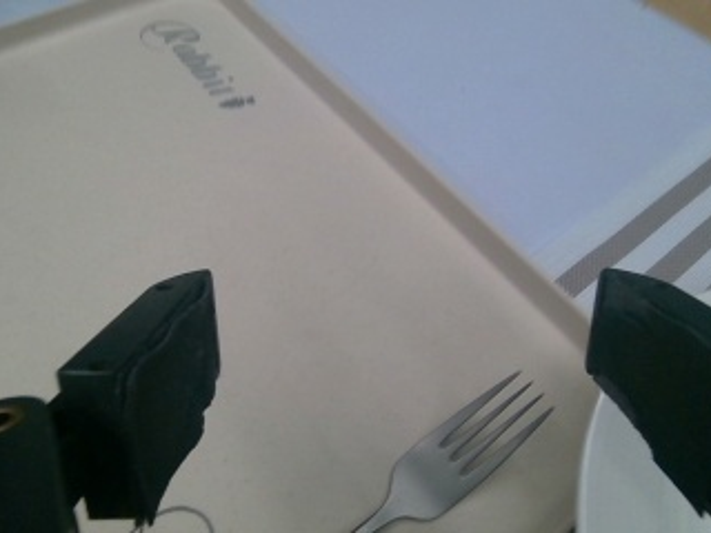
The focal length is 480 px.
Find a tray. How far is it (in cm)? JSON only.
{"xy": [123, 154], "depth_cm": 25.1}
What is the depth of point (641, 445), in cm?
15.6
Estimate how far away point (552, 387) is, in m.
0.194
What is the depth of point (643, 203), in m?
0.249
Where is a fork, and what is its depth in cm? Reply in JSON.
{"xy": [447, 465], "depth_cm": 17.8}
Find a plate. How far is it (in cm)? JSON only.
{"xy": [632, 500], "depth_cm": 14.7}
